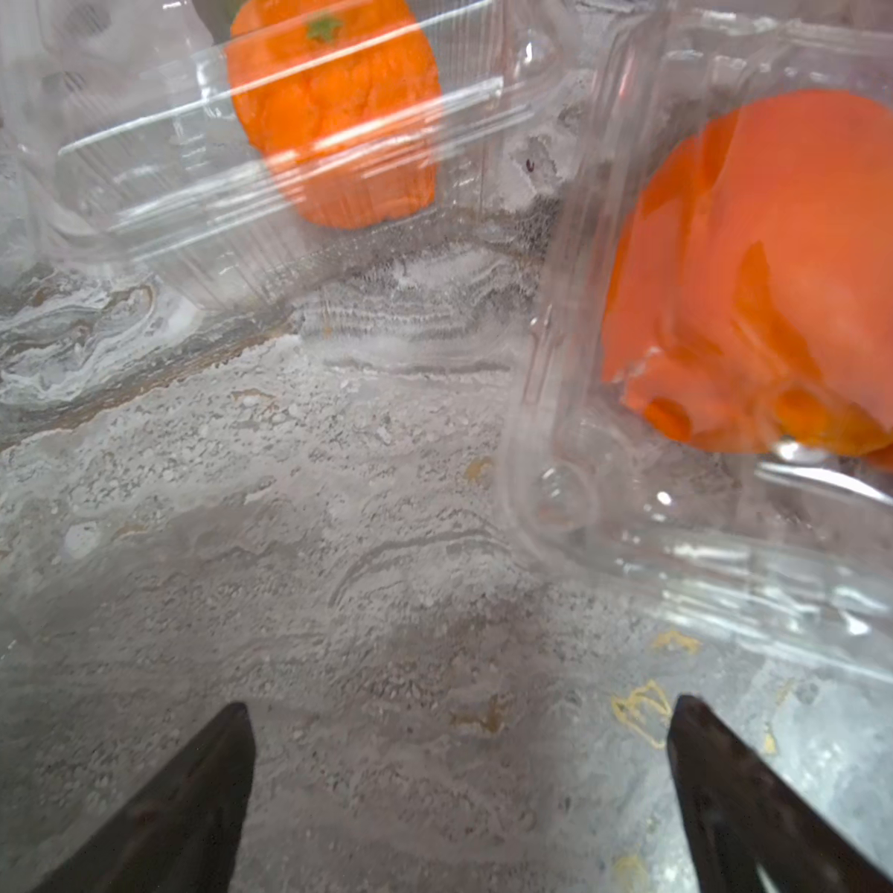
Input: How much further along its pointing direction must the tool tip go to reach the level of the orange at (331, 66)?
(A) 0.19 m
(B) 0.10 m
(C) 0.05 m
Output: B
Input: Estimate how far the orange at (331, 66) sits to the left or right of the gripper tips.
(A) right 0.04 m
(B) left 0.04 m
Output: B
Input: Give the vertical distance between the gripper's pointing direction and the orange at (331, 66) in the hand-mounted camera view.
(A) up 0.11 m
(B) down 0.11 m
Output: A
